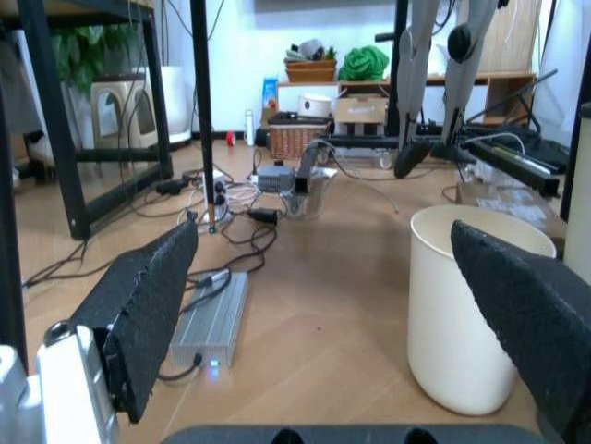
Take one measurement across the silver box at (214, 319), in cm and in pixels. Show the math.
Physical span ≈ 14.2 cm
Opposite edges: (185, 313), (240, 326)
Apparent span = √((240 − 185)² + (326 − 313)²) = 57 px
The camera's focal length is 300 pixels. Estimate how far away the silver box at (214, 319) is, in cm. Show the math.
Distance from the camera = focal length × physical span / apparent span = 300 × 14.2 / 57 = 74.7 cm
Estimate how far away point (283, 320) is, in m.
0.799
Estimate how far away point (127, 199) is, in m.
1.491
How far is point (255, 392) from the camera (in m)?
0.622
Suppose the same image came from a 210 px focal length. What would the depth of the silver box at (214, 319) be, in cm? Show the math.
Distance from the camera = focal length × physical span / apparent span = 210 × 14.2 / 57 = 52.3 cm
